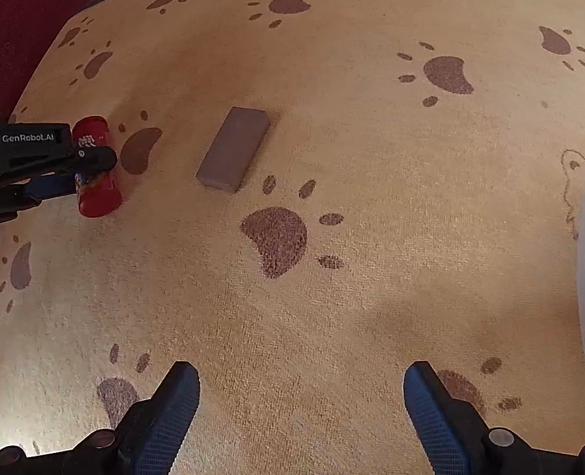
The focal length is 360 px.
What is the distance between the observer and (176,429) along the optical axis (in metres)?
0.092

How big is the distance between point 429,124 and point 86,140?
0.258 m

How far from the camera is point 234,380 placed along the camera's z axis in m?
0.194

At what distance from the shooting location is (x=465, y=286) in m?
0.187

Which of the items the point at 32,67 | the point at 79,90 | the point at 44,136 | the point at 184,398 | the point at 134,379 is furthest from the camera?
the point at 32,67

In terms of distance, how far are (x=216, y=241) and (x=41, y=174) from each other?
124mm

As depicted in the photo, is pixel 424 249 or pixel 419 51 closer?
pixel 424 249

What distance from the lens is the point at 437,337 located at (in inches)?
7.11

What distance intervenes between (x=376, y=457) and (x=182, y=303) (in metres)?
0.149

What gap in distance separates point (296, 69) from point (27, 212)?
0.913 ft

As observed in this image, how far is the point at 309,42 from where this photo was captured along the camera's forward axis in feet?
0.874

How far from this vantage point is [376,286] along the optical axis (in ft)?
0.644

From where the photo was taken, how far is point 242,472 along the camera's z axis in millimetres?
175

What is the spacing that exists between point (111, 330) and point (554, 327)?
0.288 metres

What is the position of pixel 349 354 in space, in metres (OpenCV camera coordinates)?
(0.031, 0.064, 0.187)

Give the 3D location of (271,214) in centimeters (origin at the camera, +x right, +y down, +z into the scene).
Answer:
(-1.3, -1.4, 22.2)

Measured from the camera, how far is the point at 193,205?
0.236 metres

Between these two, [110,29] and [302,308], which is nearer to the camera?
[302,308]

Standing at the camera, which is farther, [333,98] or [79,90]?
[79,90]

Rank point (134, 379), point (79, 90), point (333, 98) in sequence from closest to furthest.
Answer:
point (134, 379)
point (333, 98)
point (79, 90)

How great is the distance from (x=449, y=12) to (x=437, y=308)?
10.47 inches

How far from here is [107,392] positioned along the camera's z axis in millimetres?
206

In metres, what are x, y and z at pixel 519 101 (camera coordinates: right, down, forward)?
(0.169, -0.108, 0.218)
